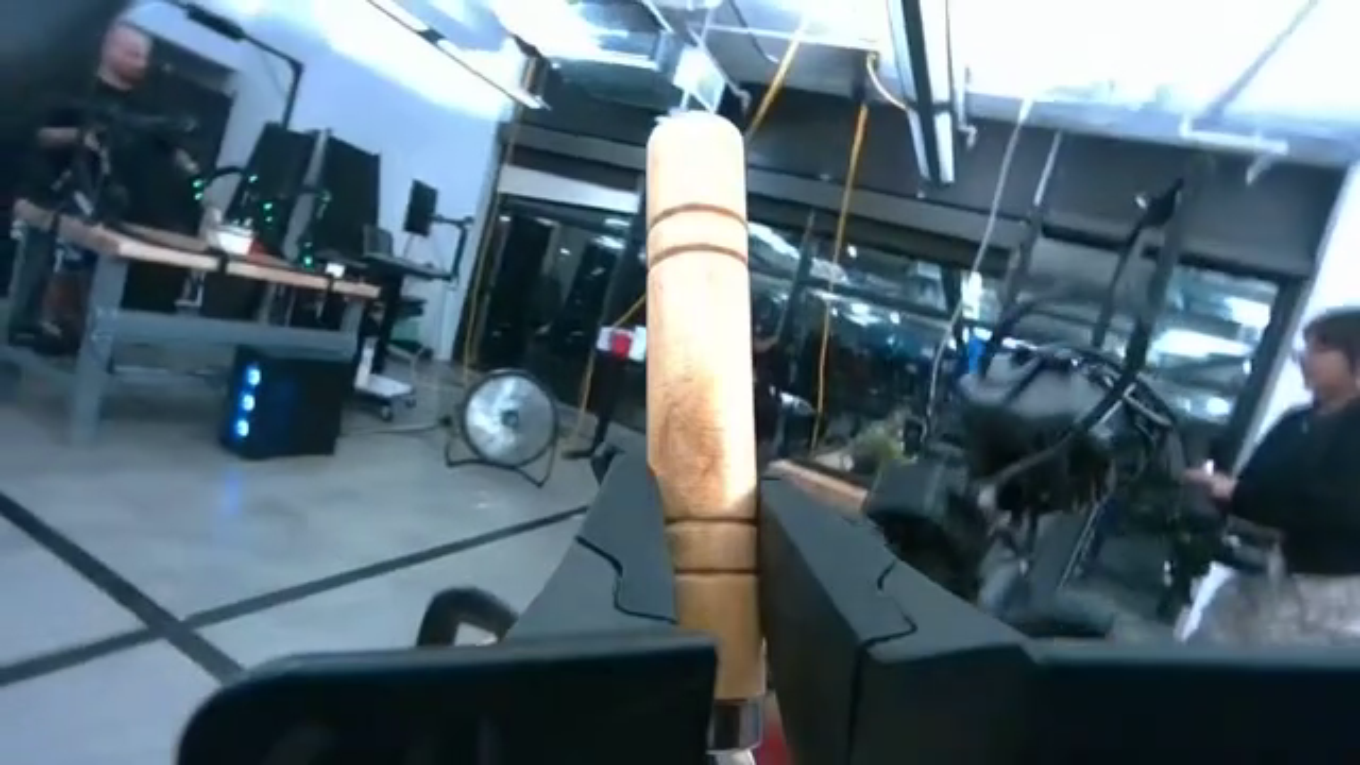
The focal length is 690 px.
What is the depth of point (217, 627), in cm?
184.4
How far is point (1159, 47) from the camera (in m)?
3.34
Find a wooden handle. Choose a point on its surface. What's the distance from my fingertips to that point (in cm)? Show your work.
Where the fingertips would meet: at (748, 509), depth ≈ 11.0 cm
Wooden handle: at (702, 402), depth ≈ 9.6 cm
Forward = object depth - fingertip depth = 9.6 - 11.0 = -1.4 cm
Right of the fingertips ≈ -0.8 cm
Down from the fingertips ≈ -1.7 cm
Total distance = sqrt(forward^2 + right^2 + down^2) = sqrt((-1.4)^2 + (-0.8)^2 + (-1.7)^2) = 2.3 cm
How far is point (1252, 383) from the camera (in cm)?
393.9
